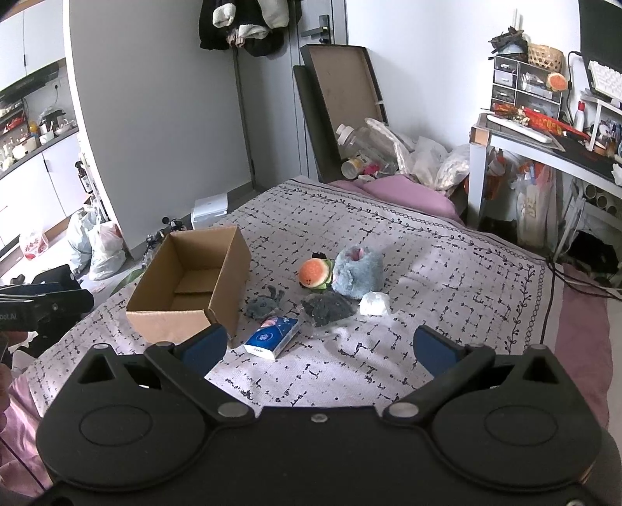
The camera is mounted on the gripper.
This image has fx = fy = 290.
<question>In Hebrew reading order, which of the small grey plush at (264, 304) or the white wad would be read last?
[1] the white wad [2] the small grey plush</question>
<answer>2</answer>
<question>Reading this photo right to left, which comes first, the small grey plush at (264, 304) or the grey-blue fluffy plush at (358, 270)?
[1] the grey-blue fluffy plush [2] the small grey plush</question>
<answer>1</answer>
